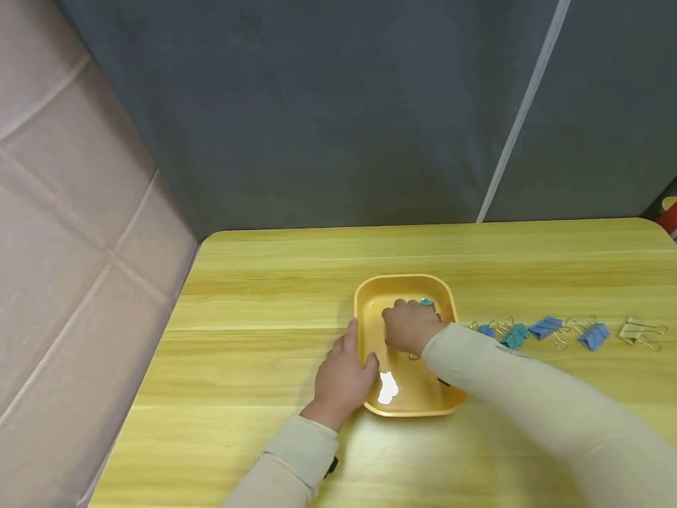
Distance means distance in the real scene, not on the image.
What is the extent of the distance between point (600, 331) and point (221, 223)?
2.458 feet

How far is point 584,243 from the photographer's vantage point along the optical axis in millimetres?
637

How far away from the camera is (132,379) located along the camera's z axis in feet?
1.887

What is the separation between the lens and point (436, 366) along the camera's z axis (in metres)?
0.357

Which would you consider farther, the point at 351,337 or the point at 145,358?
the point at 145,358

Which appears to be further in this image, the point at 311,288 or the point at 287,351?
the point at 311,288

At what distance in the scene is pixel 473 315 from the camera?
56.1cm

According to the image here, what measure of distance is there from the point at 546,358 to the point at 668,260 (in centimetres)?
34.7

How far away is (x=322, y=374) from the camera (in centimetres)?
46.4

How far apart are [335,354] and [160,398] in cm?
30.0

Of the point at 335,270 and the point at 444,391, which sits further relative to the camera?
the point at 335,270

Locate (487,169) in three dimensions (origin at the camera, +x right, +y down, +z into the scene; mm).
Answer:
(273, -171, 583)

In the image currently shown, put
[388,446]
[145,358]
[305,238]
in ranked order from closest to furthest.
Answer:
[388,446] → [145,358] → [305,238]

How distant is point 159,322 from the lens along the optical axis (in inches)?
25.16

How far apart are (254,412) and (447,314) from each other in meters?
0.353

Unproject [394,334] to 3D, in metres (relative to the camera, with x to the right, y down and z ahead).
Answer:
(0.076, 0.121, 0.438)

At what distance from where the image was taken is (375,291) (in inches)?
22.94

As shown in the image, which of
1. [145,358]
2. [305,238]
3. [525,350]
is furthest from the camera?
[305,238]

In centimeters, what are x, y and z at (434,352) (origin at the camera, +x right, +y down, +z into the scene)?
(10.8, 12.3, 36.1)

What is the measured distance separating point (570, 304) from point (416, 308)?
0.321 metres

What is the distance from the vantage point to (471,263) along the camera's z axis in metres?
0.640

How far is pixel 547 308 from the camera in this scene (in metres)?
0.551

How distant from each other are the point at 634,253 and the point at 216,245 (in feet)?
2.809
